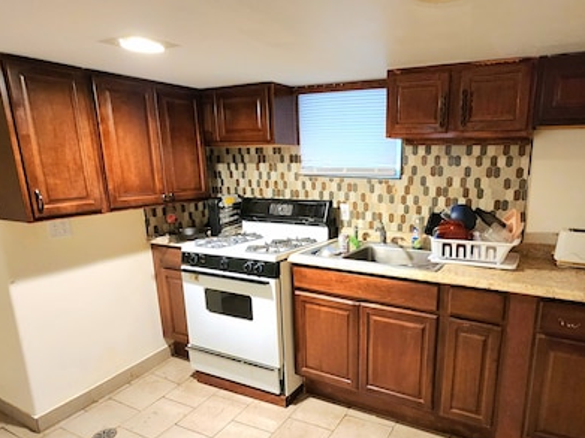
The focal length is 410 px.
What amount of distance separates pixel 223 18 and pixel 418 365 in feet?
6.00

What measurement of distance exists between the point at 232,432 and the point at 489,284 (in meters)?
1.64

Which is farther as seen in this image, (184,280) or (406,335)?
(184,280)

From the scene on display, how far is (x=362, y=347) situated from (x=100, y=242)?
180 centimetres

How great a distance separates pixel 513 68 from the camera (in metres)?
1.98

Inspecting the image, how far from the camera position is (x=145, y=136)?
9.34ft

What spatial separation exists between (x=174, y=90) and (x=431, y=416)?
2638 mm

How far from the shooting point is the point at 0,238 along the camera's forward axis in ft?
7.86

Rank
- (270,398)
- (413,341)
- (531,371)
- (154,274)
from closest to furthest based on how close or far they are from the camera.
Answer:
(531,371) → (413,341) → (270,398) → (154,274)

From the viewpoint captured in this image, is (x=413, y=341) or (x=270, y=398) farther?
(x=270, y=398)

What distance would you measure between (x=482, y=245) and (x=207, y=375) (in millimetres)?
2010

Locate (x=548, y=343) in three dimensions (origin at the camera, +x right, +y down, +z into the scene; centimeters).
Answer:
(119, 57, 170)

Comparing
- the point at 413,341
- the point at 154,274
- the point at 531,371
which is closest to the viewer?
the point at 531,371

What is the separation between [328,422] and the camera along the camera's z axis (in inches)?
91.1

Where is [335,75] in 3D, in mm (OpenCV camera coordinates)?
(287, -858, 2600)

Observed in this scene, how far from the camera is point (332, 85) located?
113 inches

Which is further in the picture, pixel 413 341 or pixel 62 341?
pixel 62 341

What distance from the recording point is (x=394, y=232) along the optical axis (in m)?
2.71

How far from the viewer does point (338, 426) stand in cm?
226

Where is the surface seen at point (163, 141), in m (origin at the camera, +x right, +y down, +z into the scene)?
(-0.82, -0.49, 2.95)

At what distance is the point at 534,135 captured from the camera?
2.17 meters

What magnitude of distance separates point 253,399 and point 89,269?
1.32 m

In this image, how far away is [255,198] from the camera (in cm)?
334
